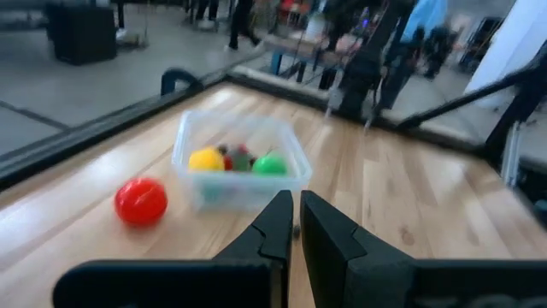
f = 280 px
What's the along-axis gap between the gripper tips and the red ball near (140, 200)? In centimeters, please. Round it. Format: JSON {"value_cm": 15}
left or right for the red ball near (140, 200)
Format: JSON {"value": "left"}
